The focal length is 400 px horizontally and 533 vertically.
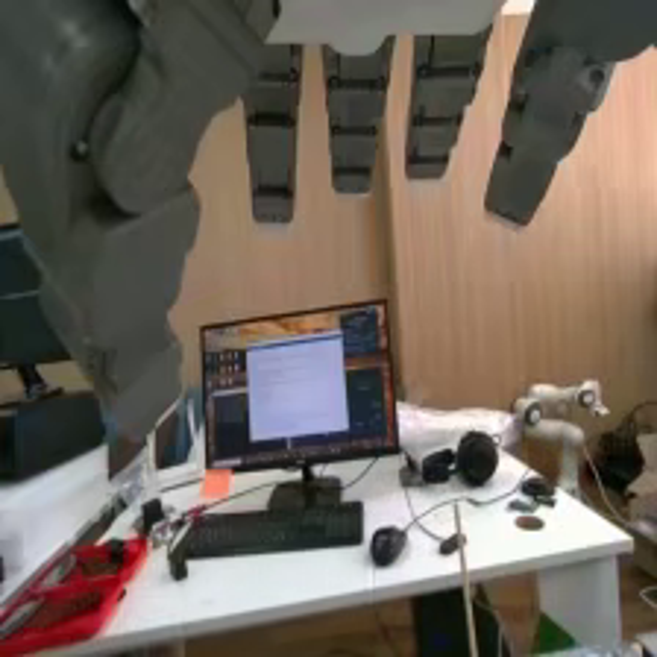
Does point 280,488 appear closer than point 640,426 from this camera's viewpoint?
Yes

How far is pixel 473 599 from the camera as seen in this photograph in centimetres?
107.5

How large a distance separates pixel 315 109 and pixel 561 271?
6.146 feet

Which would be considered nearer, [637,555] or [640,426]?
[637,555]

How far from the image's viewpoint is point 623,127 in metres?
2.771

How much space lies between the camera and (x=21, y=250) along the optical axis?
113.1 centimetres

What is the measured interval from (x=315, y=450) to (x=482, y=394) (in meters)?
1.828

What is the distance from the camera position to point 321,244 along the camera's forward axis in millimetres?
2763

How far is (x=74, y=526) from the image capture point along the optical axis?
111.2cm

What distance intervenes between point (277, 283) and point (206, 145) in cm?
85.5

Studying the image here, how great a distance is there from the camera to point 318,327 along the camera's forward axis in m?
1.113

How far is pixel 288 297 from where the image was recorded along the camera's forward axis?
9.020ft

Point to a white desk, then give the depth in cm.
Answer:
[294,588], 75.7 cm

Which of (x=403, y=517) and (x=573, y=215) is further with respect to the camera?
(x=573, y=215)

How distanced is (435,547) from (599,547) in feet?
0.997

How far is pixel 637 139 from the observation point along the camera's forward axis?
2774mm

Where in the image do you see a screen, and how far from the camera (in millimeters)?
(300, 388), 1100 millimeters

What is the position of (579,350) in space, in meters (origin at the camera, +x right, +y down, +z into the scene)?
(1.677, 0.120, 2.716)

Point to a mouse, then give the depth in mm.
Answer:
[385,547], 791 mm

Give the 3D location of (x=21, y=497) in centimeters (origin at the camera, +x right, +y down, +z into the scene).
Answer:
(-75.0, 31.0, 96.2)

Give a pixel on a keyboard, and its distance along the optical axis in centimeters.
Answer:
[271, 532], 92.5 centimeters
